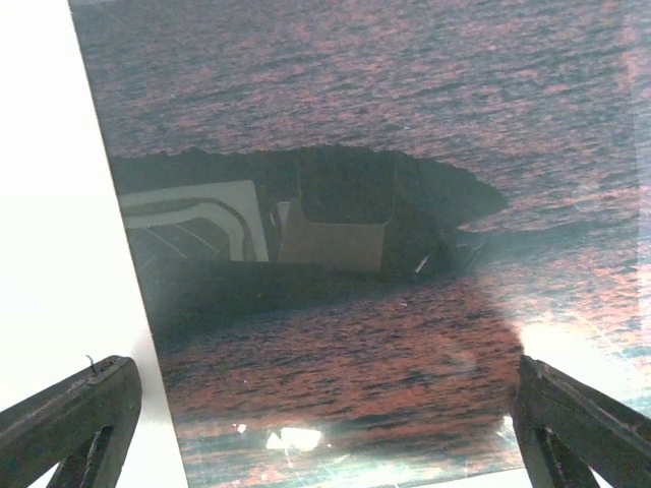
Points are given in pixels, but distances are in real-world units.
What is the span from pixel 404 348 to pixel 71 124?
3.88 inches

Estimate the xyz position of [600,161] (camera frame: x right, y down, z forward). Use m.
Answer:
(0.066, -0.019, 0.094)

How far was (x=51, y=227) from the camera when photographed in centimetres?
9.9

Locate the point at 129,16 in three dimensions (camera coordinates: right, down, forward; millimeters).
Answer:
(-44, -52, 91)

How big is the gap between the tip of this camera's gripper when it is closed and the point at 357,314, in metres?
0.018

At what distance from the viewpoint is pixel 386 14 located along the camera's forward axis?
8.9 cm

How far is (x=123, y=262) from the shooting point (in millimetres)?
100

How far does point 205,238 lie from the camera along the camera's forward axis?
0.098 metres

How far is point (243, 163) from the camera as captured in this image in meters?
0.095

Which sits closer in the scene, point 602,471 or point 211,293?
point 602,471

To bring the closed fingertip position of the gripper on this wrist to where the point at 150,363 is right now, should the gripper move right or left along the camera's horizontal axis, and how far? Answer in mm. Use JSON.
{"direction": "left", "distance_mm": 46}

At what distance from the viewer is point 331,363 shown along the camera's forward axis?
0.336ft

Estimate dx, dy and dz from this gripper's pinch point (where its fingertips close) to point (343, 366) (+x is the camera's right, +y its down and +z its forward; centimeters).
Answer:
(0.5, -0.1, 0.7)

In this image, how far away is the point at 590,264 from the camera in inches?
3.83

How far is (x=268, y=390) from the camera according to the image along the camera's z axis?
0.104m

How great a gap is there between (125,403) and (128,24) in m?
0.086

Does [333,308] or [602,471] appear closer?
[602,471]

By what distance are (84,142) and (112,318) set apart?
45 millimetres

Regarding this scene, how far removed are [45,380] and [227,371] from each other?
49 millimetres

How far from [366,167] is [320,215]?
1.6 centimetres

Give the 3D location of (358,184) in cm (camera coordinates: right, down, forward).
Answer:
(0.9, -1.4, 9.5)

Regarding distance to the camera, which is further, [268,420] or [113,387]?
[268,420]

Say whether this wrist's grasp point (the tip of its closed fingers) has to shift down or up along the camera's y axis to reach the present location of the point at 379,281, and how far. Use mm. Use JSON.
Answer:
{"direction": "up", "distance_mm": 24}

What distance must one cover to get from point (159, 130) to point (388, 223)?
0.194ft

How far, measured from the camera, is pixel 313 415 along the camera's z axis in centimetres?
10.5
